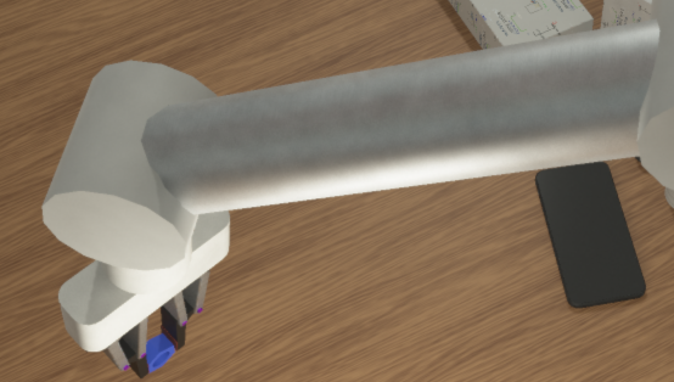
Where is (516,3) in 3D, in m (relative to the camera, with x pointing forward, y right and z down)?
(1.398, 0.193, -0.202)

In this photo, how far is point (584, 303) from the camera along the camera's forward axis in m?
1.25

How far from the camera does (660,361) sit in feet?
3.98

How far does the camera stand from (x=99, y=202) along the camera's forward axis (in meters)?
0.72

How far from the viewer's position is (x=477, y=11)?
1.40 m

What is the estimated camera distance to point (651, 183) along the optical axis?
1321 millimetres

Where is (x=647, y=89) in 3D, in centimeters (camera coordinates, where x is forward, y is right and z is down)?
(58.7, 14.1, -4.6)

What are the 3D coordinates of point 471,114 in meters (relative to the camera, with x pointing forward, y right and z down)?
(0.629, 0.065, -0.037)

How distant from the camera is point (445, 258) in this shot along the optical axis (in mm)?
1296

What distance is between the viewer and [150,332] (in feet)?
4.20

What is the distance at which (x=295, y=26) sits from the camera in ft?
4.85

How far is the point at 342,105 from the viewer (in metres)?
0.67
